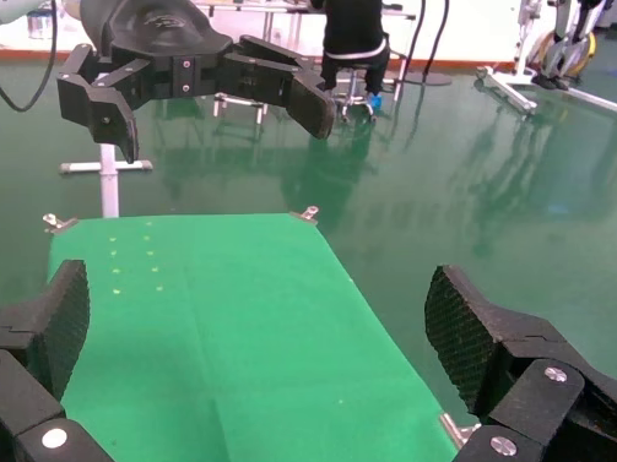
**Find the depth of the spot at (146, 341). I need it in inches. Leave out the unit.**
34.5

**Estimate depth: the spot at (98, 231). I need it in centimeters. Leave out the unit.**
116.1

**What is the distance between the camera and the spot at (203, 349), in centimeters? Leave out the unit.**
87.6

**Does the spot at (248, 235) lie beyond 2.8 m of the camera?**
nope

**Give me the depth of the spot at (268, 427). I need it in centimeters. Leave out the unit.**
75.7

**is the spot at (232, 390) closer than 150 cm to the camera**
yep

